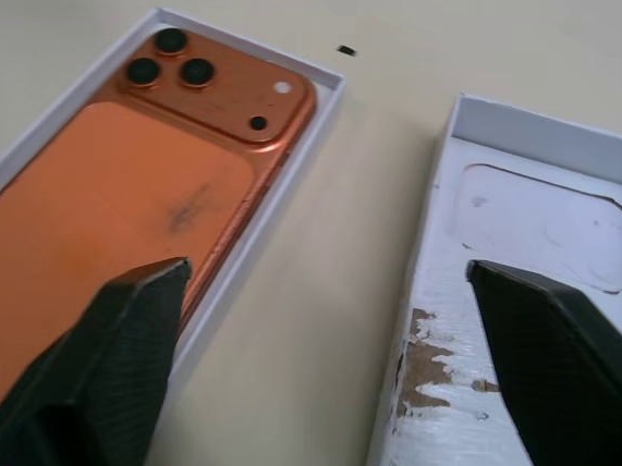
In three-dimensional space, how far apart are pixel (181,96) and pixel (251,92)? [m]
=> About 0.030 m.
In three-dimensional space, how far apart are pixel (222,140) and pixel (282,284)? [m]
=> About 0.063 m.
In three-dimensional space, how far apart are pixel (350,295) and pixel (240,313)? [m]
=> About 0.043 m.
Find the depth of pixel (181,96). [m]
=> I'd estimate 0.183 m.
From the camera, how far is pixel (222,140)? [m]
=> Depth: 0.173 m.
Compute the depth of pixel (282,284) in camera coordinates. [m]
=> It's roughly 0.170 m from the lens.
